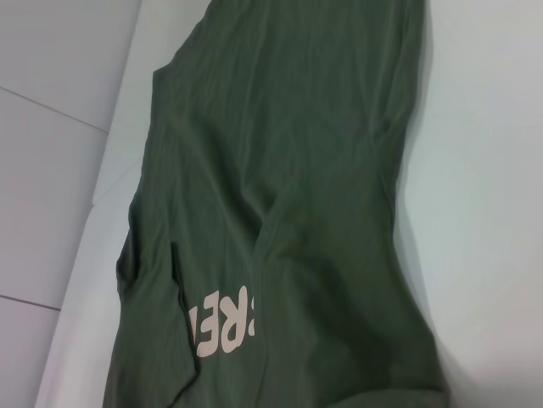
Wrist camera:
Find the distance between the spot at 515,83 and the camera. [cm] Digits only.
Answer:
27.3
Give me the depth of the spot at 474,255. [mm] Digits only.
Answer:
257
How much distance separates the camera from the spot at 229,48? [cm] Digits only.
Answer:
64.2
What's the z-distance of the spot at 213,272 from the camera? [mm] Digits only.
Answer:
473
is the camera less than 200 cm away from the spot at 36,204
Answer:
Yes
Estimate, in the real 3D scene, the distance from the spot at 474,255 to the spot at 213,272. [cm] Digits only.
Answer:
26.9
